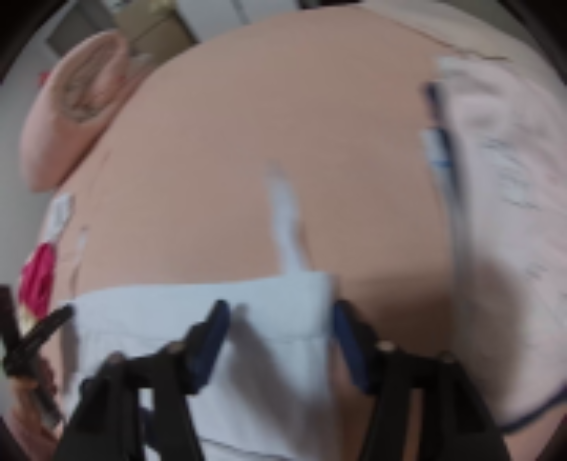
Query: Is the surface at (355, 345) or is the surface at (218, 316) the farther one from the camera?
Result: the surface at (218, 316)
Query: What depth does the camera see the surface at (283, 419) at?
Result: 107mm
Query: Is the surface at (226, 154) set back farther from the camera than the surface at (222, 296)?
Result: yes
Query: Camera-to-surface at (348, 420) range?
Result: 97mm
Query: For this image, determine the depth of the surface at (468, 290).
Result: 103mm
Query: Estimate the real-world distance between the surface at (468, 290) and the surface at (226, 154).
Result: 208mm
